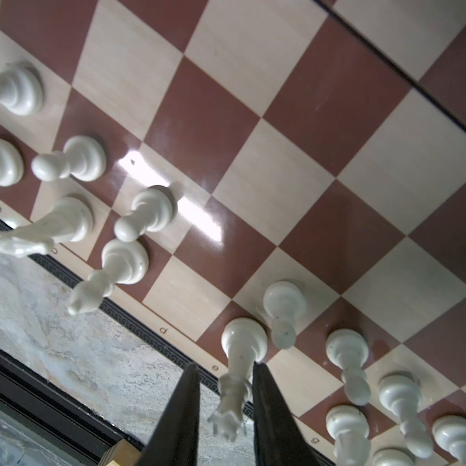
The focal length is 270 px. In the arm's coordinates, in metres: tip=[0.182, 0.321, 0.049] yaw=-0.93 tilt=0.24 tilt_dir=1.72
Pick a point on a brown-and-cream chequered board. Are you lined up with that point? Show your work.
Brown-and-cream chequered board: at (336, 189)
Spot straight below the gripper: (222, 378)
Gap right in the picture ≈ 0.035 m
Gap up in the picture ≈ 0.060 m
Picture right, in the arm's axes = (cos(yaw), sin(yaw)) = (cos(-0.93), sin(-0.93)) = (0.598, -0.802)
Picture up, in the arm's axes = (-sin(yaw), cos(yaw)) = (0.802, 0.598)
Move = gap right × picture right + gap up × picture up = 0.035 × (0.598, -0.802) + 0.060 × (0.802, 0.598) = (0.069, 0.008) m
Goal = tip + move = (0.182, 0.321) + (0.069, 0.008) = (0.251, 0.329) m
Distance to move = √(0.069² + 0.008²) = 0.069 m
Lined up (within 0.02 m)? 0.069 ≥ 0.02, so no
